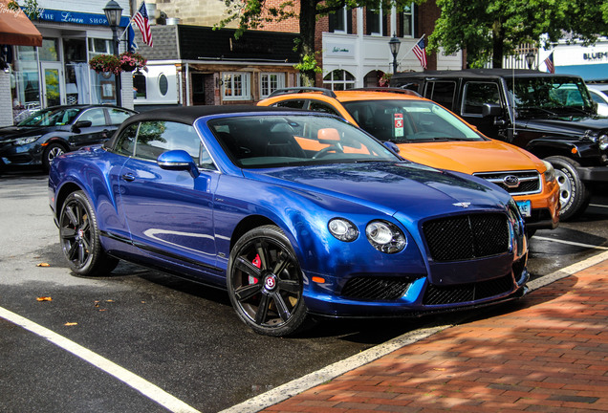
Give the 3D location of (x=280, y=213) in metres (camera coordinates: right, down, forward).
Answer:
(-0.16, 0.05, 5.31)

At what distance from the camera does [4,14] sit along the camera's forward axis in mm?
22172

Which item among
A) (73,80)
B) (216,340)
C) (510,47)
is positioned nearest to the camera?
(216,340)

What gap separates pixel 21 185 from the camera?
15.7 metres

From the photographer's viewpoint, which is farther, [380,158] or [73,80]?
[73,80]

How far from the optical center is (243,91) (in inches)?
1435

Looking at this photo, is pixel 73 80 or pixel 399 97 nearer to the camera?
pixel 399 97

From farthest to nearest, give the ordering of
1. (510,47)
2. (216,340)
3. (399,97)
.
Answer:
(510,47)
(399,97)
(216,340)

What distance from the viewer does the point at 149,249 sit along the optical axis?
21.6 feet

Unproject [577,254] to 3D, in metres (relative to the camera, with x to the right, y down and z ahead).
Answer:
(2.92, 0.51, 8.48)

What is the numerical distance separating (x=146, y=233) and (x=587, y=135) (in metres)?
6.49

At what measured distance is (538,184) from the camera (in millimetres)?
8344

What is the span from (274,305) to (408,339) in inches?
37.7

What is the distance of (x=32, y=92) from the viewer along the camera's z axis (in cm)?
2598

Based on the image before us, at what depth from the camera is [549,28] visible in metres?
30.5

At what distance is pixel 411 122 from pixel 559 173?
2350 millimetres

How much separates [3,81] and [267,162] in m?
20.6

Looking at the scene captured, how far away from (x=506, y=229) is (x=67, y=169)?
4321 millimetres

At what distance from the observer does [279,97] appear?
436 inches

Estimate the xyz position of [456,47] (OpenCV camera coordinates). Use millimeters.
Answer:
(6362, -6642, 33219)

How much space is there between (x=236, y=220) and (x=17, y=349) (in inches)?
66.5

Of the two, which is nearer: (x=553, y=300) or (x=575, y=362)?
(x=575, y=362)

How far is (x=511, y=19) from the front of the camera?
3020 centimetres
